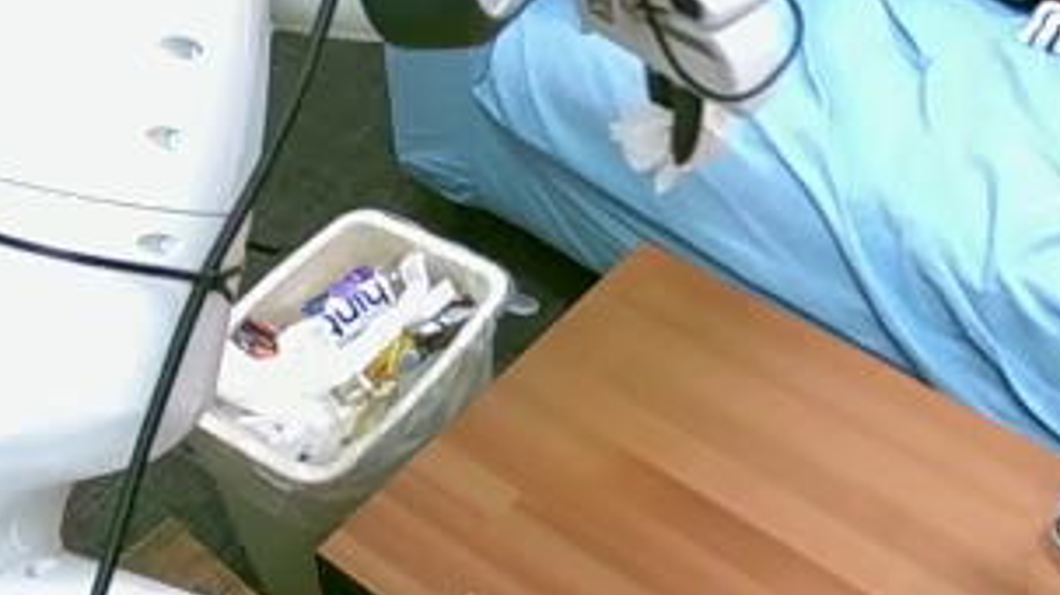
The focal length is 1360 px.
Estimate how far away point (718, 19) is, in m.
0.949
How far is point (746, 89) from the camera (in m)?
0.984
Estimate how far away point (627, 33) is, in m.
1.079
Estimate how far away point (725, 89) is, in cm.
100.3
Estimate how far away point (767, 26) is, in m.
0.973
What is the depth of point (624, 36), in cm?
108.6
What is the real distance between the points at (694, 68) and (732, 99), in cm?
4.4
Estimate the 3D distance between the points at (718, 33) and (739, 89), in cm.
4.5
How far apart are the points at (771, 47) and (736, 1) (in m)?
0.049
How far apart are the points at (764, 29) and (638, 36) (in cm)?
12.8
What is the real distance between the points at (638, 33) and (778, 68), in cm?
12.8
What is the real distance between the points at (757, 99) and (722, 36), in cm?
5.9
